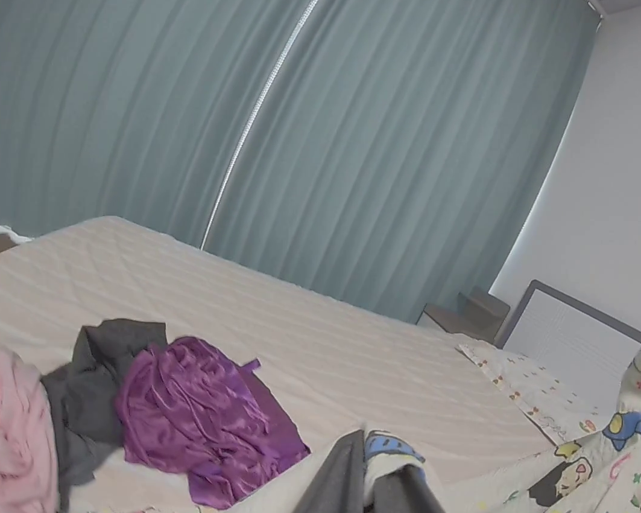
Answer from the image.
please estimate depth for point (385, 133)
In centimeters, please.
143.4 centimeters or so.
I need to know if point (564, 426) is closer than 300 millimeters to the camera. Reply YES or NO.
NO
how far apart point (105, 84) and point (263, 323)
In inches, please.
About 52.8 inches, straight-line.
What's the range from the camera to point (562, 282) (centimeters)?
127.5 centimeters.
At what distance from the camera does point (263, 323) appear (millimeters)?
Close to 840 millimeters.
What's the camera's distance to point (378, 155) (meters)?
1.460 meters or so.
